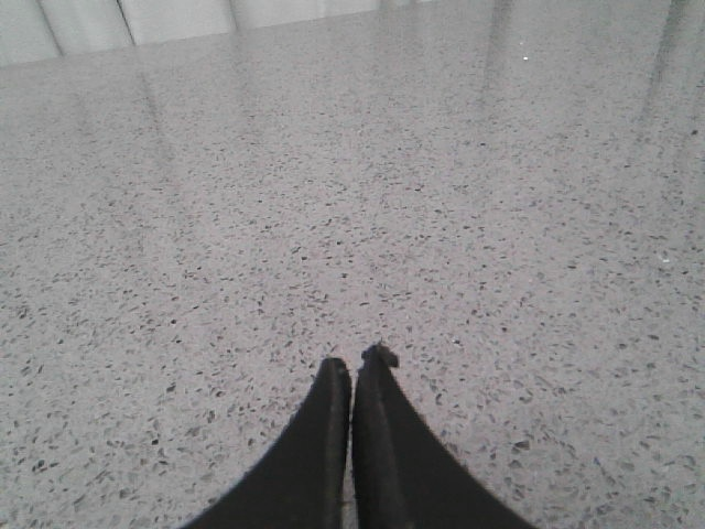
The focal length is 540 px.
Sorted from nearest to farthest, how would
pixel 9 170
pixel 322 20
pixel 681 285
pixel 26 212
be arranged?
pixel 681 285 → pixel 26 212 → pixel 9 170 → pixel 322 20

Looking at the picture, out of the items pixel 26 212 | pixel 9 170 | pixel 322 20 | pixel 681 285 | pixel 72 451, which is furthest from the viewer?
pixel 322 20

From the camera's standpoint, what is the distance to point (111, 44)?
1.825ft

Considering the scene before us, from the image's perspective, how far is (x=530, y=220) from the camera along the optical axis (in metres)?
0.24

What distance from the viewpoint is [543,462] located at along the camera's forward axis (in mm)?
145

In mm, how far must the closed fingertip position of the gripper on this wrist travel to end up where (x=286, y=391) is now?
62

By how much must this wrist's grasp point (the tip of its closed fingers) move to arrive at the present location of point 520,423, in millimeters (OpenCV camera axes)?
(48, 18, 39)

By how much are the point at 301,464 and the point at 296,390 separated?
101 mm

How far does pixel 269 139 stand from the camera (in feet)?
1.11

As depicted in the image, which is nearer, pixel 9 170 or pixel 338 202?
pixel 338 202

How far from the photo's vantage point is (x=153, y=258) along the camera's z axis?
243mm

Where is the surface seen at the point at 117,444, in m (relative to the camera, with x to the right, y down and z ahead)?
(-0.070, 0.060, 0.164)

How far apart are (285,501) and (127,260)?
0.665 ft

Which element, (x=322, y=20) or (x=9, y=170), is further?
(x=322, y=20)

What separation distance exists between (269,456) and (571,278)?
159 millimetres

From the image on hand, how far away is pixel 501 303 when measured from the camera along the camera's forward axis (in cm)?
19.6

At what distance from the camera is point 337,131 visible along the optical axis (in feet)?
1.11

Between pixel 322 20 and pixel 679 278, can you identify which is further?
pixel 322 20

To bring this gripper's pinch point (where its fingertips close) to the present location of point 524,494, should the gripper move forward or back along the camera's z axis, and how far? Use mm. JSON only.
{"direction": "forward", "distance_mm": 23}

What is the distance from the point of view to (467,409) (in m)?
0.16

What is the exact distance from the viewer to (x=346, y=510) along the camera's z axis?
139mm

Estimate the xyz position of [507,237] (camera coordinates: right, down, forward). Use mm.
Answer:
(65, -2, 229)

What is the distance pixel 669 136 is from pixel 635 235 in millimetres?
101

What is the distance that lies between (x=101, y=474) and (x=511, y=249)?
0.16m

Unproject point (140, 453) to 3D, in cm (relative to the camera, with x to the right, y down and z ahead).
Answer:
(-6.2, 6.2, 16.0)

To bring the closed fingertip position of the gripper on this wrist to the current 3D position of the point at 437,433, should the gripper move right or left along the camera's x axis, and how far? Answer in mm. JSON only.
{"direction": "right", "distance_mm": 25}

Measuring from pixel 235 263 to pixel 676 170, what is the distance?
0.21m
